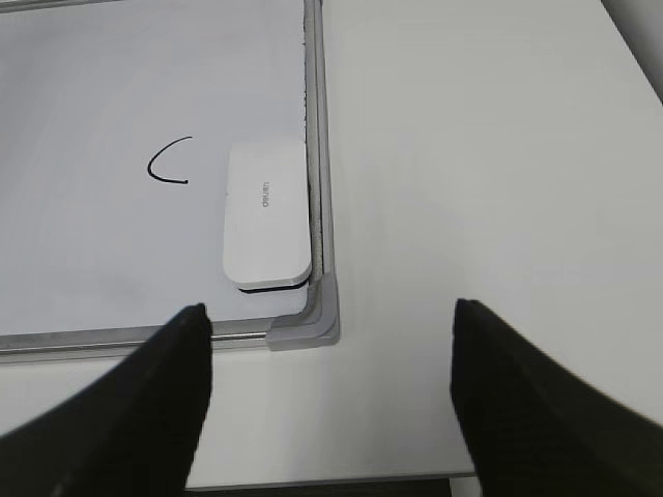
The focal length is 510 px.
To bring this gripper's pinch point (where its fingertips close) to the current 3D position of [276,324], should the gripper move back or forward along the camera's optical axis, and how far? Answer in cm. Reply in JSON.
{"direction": "forward", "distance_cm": 22.1}

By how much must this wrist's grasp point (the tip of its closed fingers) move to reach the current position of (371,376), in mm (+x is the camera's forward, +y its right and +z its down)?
(210, 26, 70)

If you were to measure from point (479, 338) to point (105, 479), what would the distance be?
0.226 ft

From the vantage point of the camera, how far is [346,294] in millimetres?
368

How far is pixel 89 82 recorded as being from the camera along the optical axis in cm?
52.3

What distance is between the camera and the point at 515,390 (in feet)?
0.283

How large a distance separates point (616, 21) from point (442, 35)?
0.192 m

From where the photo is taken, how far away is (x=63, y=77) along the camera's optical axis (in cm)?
53.4

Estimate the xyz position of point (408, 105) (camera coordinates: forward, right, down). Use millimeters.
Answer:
(477, 70, -117)

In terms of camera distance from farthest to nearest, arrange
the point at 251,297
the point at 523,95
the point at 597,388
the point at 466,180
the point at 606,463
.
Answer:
the point at 523,95, the point at 466,180, the point at 251,297, the point at 597,388, the point at 606,463

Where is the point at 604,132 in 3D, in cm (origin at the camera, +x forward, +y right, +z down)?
(43.6, 23.0, -8.3)

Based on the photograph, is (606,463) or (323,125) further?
(323,125)

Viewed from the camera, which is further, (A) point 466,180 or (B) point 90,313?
(A) point 466,180

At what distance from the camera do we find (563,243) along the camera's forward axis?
37.6cm

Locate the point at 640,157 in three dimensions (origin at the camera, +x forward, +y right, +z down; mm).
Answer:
(416, 249, -58)

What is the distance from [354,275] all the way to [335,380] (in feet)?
0.259

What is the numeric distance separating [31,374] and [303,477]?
0.202 m

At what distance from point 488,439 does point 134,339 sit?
0.301m

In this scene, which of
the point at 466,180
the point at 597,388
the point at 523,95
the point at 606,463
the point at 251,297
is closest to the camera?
the point at 606,463

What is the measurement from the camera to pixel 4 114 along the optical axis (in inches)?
19.94

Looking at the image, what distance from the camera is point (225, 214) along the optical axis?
40.7 cm

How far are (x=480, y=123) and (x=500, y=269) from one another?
0.151 meters

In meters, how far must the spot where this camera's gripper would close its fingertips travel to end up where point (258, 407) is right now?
0.229

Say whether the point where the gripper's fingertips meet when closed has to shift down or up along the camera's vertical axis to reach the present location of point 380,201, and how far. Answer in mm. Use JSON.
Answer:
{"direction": "up", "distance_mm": 49}

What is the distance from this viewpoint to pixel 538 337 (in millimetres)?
337

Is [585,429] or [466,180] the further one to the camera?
[466,180]

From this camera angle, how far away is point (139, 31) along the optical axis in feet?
1.872
